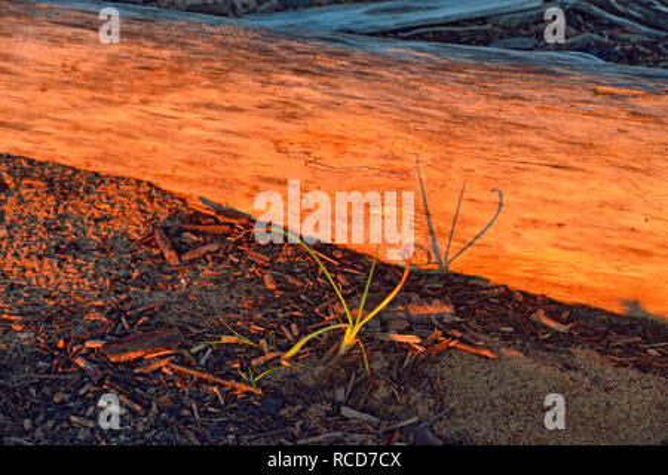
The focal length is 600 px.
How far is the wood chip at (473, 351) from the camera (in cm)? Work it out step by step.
Endpoints: (450, 342), (498, 356)
Actual span ≈ 23.2 cm
Apparent span = sqrt((498 - 450)^2 + (356 - 342)^2) = 50 px
Depth = focal length * actual span / apparent span = 600 * 23.2 / 50 = 278.4 cm
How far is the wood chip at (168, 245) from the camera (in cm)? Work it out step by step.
Endpoints: (154, 227), (176, 265)
Actual span ≈ 23.9 cm
Apparent span = sqrt((176 - 154)^2 + (265 - 227)^2) = 44 px
Depth = focal length * actual span / apparent span = 600 * 23.9 / 44 = 325.9 cm
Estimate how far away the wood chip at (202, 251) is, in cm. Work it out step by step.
Endpoints: (180, 260), (223, 243)
Actual span ≈ 25.4 cm
Apparent span = sqrt((223 - 180)^2 + (260 - 243)^2) = 46 px
Depth = focal length * actual span / apparent span = 600 * 25.4 / 46 = 331.3 cm
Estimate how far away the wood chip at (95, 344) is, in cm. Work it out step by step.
Endpoints: (83, 344), (106, 344)
Actual span ≈ 10.1 cm
Apparent span = 106 - 83 = 23 px
Depth = focal length * actual span / apparent span = 600 * 10.1 / 23 = 263.5 cm
